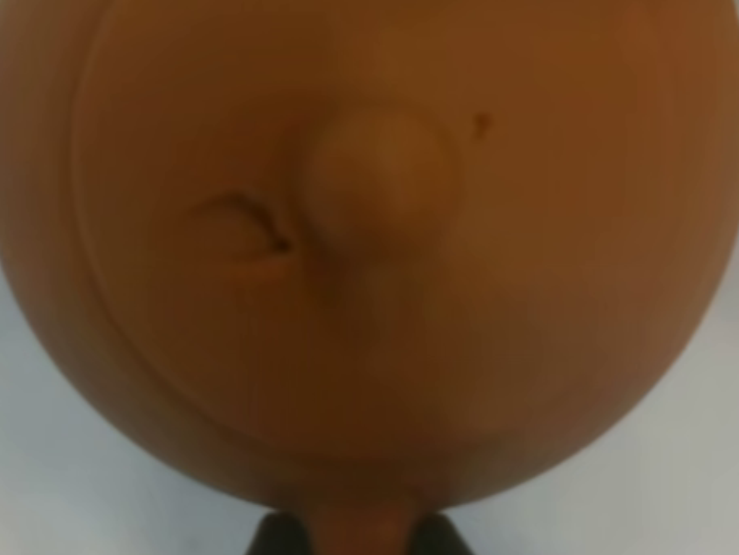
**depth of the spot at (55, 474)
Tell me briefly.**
It's roughly 0.244 meters from the lens.

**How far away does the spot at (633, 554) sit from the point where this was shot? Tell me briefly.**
Approximately 0.220 meters.

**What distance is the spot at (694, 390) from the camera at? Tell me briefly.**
Its depth is about 0.205 meters.

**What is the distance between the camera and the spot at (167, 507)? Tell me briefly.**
The camera is 0.242 meters from the spot at (167, 507).

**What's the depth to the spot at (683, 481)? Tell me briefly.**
Roughly 0.212 meters from the viewpoint.

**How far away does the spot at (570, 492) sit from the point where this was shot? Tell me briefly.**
I'd estimate 0.219 meters.

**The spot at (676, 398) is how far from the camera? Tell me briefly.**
0.206 meters, roughly.

